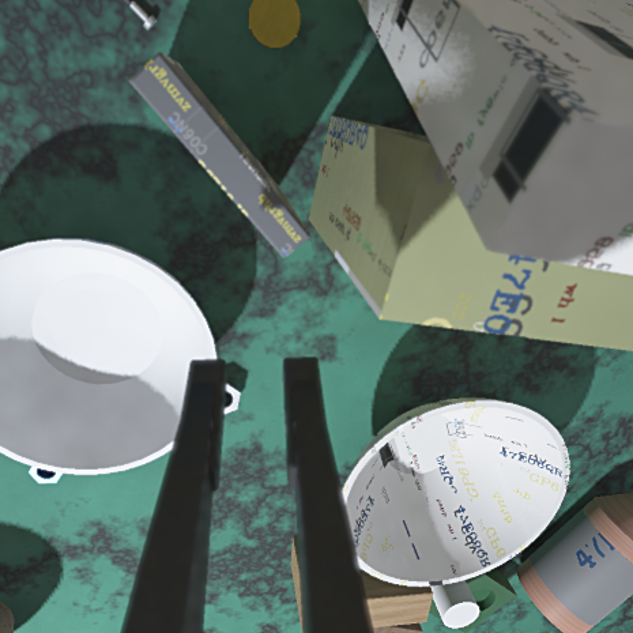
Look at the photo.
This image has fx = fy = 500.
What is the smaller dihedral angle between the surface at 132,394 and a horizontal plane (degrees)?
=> 40 degrees
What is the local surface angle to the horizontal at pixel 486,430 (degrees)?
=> 47 degrees
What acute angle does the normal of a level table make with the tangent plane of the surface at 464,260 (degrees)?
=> 90 degrees
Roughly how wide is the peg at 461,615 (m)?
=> 0.026m
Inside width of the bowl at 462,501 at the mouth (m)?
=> 0.127m
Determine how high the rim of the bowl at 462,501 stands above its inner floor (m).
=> 0.049m
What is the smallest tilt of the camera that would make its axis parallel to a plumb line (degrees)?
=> 27 degrees
